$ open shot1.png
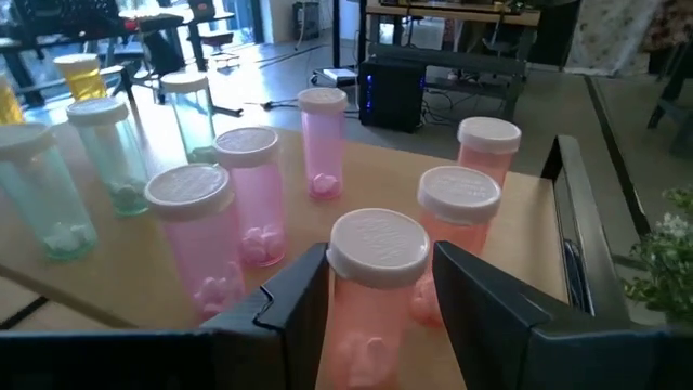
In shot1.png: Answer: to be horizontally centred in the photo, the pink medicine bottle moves right.
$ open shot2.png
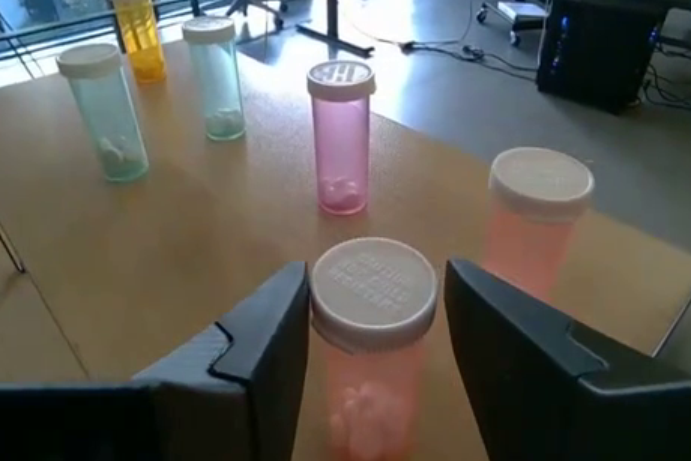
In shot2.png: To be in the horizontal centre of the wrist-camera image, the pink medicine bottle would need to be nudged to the left.
